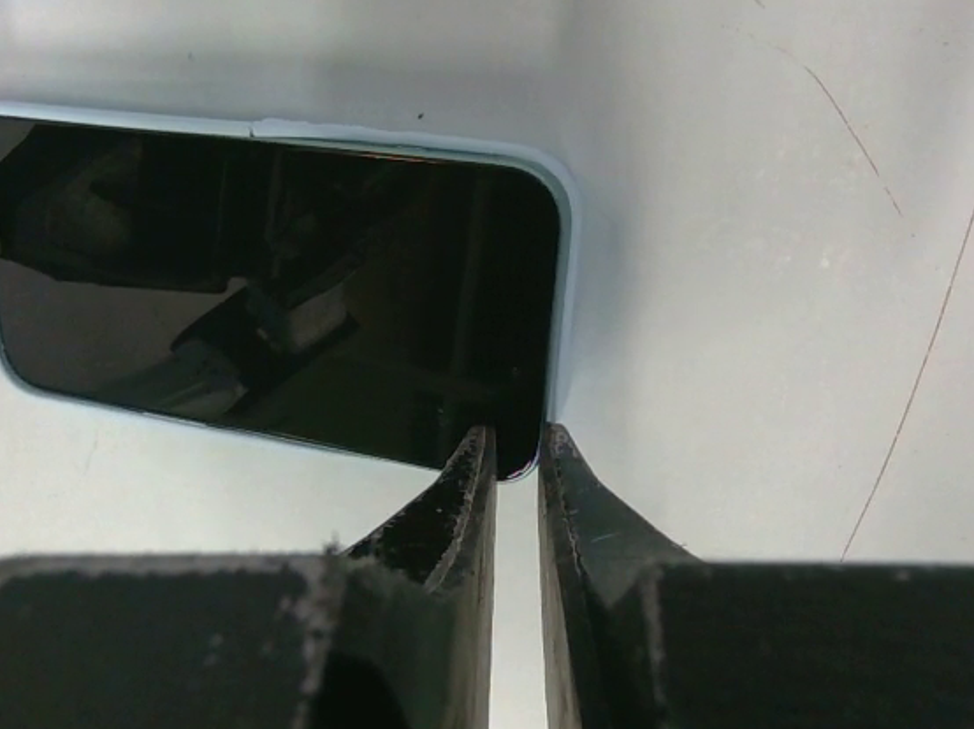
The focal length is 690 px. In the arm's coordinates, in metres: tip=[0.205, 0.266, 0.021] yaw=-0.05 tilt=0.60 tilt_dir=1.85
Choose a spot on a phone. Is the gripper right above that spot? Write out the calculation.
Phone: at (327, 287)
Where the gripper would land: (521, 430)
Offset right in the image ≈ -0.046 m
Offset up in the image ≈ 0.030 m
Image right, in the arm's axes = (cos(yaw), sin(yaw)) = (cos(-0.05), sin(-0.05)) = (0.999, -0.050)
Image up, in the arm's axes = (-sin(yaw), cos(yaw)) = (0.050, 0.999)
Move = offset right × image right + offset up × image up = -0.046 × (0.999, -0.050) + 0.030 × (0.050, 0.999) = (-0.044, 0.032) m
Goal = tip + move = (0.205, 0.266) + (-0.044, 0.032) = (0.161, 0.298) m
Distance to move = √((-0.044)² + 0.032²) = 0.054 m
Lined up (within 0.02 m)? 0.054 ≥ 0.02, so no
